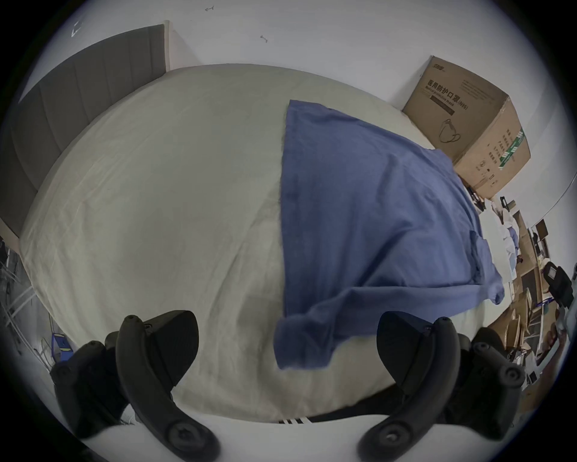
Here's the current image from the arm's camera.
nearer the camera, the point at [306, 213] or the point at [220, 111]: point at [306, 213]
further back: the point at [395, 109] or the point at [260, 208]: point at [395, 109]
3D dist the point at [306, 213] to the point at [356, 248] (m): 0.064
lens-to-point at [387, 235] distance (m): 0.183
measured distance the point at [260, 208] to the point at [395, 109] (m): 1.045
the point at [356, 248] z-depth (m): 0.167
